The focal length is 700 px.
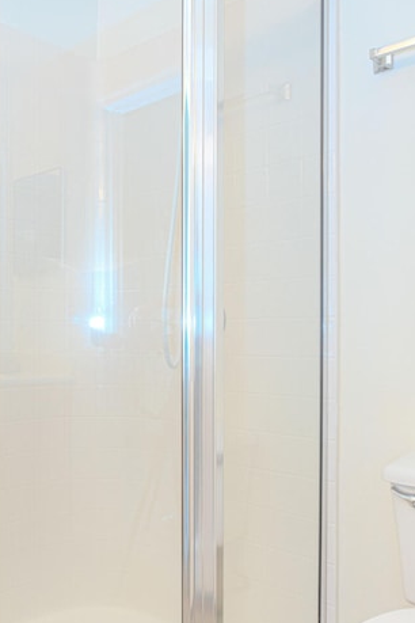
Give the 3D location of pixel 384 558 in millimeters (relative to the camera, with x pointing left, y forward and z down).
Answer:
(-458, 1884, 649)

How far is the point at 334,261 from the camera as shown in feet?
6.60

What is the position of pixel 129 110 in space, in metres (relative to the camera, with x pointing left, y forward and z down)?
(0.22, 1.94, -0.55)

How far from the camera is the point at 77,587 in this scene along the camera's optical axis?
1956 millimetres

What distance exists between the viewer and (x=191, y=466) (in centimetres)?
162

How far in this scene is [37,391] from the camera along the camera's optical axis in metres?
1.91

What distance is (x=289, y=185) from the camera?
1.93 meters

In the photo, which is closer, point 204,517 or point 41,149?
point 204,517

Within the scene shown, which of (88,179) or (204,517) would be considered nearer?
(204,517)

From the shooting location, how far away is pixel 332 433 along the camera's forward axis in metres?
2.00

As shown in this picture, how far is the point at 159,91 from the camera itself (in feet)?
5.98

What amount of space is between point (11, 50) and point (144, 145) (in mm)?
423

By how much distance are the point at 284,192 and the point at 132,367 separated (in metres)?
0.62

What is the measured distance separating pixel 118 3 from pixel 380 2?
684mm

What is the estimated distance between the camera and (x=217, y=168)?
1631 mm

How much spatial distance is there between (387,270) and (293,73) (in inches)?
22.8

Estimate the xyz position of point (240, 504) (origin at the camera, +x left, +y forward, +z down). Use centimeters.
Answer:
(-8, 172, 47)

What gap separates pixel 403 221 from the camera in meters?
1.89

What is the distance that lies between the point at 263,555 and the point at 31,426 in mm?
712

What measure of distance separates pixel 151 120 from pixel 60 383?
2.51ft

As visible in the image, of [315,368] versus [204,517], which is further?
[315,368]
